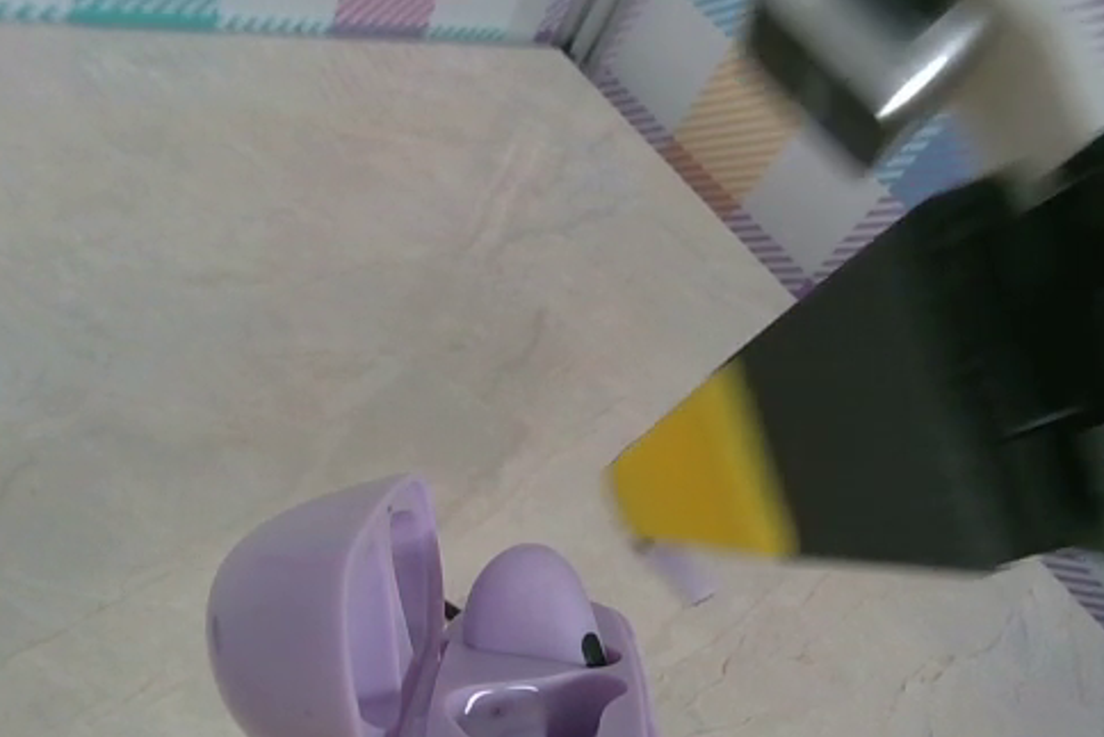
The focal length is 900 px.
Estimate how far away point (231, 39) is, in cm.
52.9
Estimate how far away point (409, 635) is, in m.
0.086
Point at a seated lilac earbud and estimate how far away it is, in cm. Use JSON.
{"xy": [528, 610], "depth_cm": 8.5}
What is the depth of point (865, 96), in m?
0.173
